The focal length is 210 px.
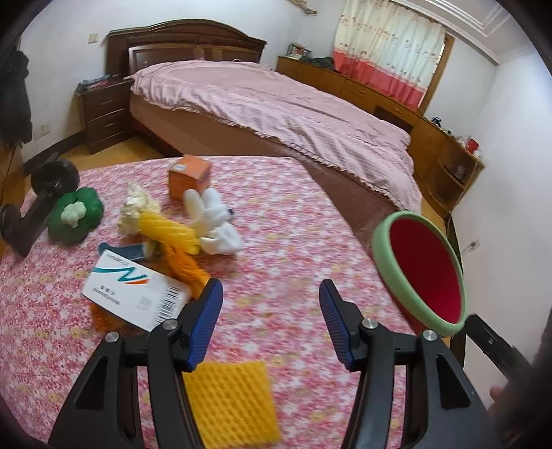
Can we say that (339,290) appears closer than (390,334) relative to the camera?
No

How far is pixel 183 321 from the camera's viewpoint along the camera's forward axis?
0.254 feet

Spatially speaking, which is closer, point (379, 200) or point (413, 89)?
point (379, 200)

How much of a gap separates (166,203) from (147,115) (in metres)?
1.301

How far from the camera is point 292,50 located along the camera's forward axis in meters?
2.561

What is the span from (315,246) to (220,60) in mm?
2484

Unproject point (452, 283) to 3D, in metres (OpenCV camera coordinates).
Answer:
(0.371, 0.114, 0.313)

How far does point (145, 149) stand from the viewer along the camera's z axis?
128.0 centimetres

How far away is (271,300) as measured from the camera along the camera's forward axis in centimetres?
20.6

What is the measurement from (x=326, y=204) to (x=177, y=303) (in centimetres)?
27.3

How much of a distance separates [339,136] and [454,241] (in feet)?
5.247

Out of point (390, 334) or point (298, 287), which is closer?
point (390, 334)

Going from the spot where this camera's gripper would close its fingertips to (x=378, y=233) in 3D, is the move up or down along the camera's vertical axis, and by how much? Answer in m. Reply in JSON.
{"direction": "up", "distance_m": 0.026}

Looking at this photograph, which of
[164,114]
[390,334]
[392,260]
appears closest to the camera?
[390,334]

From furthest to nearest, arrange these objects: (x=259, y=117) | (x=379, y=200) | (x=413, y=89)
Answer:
1. (x=413, y=89)
2. (x=259, y=117)
3. (x=379, y=200)

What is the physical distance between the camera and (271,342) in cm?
17.6

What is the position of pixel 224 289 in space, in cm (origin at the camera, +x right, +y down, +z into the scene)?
(-4.9, 6.1, 20.1)

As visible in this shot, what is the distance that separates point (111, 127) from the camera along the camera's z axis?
1.127m

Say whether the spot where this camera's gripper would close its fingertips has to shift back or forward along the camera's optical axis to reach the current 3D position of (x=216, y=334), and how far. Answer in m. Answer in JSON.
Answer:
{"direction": "forward", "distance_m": 0.037}

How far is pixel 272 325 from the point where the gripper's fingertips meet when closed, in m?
0.082

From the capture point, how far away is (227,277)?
0.211m

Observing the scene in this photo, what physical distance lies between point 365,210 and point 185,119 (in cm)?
96.1

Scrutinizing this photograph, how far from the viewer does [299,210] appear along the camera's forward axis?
31.3cm

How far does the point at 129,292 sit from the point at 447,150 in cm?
283.0

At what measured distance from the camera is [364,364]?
2.40 inches

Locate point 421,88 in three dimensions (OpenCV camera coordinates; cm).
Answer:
(211.8, -199.5, 196.7)

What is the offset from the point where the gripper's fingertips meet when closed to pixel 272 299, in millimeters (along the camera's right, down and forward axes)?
(-1, 38, 77)
